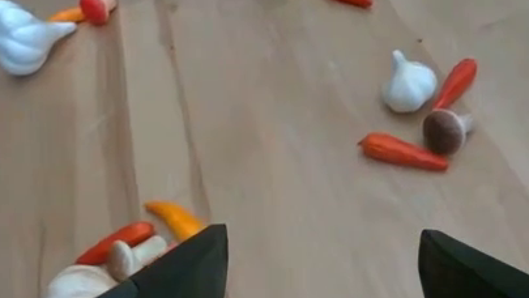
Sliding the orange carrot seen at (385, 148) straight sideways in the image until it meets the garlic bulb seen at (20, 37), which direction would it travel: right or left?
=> left
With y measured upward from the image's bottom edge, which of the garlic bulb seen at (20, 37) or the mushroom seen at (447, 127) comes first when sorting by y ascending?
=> the mushroom
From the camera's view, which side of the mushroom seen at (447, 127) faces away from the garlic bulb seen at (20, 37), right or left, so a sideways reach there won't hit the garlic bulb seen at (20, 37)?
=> right
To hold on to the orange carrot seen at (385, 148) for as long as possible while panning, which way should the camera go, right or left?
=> right
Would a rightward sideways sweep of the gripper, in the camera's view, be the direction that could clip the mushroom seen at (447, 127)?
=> yes
